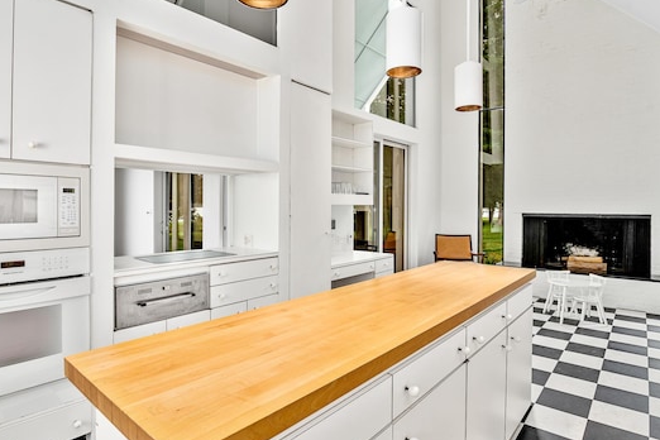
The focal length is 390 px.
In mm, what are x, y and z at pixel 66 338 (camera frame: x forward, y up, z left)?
(2056, -605, 1355)

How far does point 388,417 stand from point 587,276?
16.4 ft

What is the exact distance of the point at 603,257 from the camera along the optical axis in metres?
5.27

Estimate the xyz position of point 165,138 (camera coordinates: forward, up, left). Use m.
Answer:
(2.82, 0.59, 1.19)

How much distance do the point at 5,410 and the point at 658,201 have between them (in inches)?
255

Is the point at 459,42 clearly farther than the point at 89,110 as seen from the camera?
Yes

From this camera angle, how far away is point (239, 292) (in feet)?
9.52

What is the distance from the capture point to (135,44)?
8.45ft

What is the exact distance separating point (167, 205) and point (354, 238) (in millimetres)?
2639

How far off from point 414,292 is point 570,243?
4.76m

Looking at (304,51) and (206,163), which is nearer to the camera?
(206,163)

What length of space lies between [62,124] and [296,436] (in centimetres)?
199

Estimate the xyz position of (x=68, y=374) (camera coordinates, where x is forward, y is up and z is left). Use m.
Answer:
(1.03, -0.40, 0.67)

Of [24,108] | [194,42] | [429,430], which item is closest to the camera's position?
[429,430]

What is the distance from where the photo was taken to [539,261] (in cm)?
570

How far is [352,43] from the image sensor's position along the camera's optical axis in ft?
14.7

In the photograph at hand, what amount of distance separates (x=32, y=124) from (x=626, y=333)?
17.2ft

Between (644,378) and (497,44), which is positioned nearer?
(644,378)

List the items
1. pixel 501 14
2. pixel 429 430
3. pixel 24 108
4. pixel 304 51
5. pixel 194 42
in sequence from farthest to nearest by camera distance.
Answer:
pixel 501 14
pixel 304 51
pixel 194 42
pixel 24 108
pixel 429 430

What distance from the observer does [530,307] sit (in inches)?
95.0

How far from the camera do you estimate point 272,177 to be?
325 centimetres

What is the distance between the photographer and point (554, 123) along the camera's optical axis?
5.55m

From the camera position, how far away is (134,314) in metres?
2.33
